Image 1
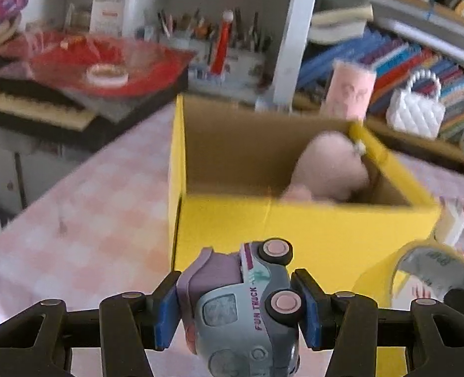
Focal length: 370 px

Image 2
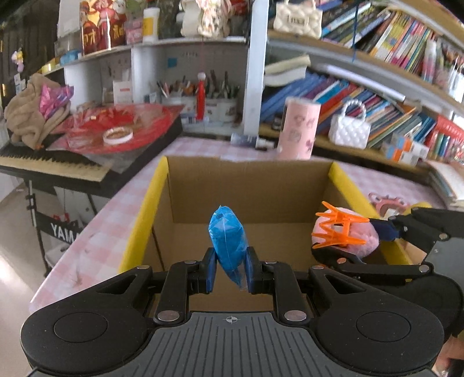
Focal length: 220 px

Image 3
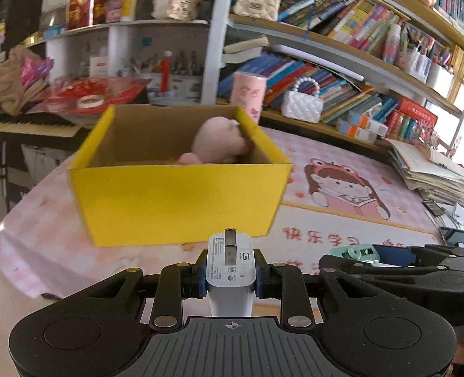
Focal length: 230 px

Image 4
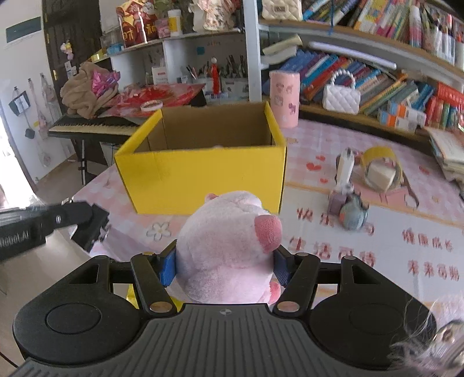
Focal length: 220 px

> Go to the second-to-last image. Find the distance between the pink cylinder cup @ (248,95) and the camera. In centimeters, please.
53.5 centimetres.
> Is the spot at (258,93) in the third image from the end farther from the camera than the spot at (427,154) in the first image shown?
No.
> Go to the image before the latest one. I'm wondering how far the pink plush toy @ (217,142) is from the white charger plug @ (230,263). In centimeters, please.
26.2 centimetres.
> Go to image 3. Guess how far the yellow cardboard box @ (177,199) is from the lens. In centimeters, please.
23.6 centimetres.
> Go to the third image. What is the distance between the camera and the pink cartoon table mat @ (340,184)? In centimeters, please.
47.8 centimetres.
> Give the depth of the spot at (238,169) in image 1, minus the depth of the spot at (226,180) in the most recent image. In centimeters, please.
19.3 centimetres.
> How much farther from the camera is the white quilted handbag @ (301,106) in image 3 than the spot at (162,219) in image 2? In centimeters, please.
40.0 centimetres.
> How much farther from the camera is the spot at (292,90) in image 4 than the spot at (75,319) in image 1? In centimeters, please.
42.9 centimetres.
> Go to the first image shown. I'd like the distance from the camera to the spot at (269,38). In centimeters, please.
89.5 centimetres.
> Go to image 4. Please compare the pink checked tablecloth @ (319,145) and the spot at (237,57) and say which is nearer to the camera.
The pink checked tablecloth @ (319,145).
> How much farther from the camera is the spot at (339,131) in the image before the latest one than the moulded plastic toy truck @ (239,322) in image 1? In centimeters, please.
57.5 centimetres.
